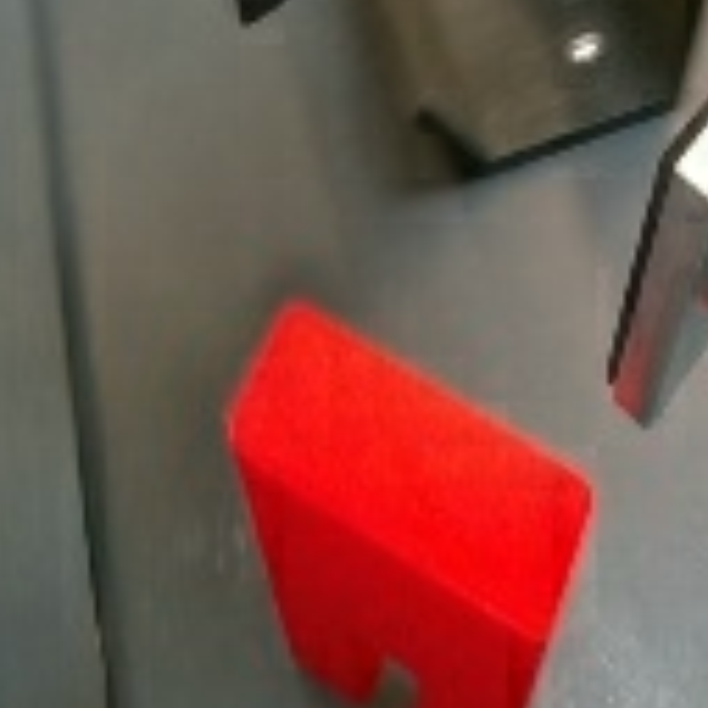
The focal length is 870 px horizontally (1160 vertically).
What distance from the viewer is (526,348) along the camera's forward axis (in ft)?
0.910

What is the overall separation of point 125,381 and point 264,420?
135 millimetres

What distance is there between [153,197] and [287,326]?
16.0 centimetres

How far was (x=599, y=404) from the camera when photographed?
0.878 feet

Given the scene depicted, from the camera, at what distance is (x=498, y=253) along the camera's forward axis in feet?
0.958

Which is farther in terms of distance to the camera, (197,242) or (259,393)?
(197,242)

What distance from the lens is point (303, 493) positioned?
153 millimetres

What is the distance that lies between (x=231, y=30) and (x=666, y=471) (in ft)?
0.669

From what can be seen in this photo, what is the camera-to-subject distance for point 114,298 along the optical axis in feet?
0.963

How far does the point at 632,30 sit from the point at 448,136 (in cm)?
8.7

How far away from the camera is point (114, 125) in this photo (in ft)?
1.062

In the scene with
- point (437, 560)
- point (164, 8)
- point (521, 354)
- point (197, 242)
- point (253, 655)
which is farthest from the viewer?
point (164, 8)

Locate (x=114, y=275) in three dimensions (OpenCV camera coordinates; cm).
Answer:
(-8.0, -2.0, 29.7)

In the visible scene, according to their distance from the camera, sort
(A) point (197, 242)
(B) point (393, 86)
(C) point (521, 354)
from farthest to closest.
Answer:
(B) point (393, 86) → (A) point (197, 242) → (C) point (521, 354)

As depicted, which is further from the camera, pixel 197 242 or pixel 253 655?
pixel 197 242

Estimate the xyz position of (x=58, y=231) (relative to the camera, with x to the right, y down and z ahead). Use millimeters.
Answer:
(-102, -32, 307)

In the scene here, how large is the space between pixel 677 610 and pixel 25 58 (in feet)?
0.865

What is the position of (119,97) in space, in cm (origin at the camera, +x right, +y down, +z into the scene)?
(-8.8, -7.3, 32.9)

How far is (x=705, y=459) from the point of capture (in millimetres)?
258

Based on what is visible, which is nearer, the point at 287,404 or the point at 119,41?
the point at 287,404

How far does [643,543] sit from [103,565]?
0.157m

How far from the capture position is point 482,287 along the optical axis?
288mm

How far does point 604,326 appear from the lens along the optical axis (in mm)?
278
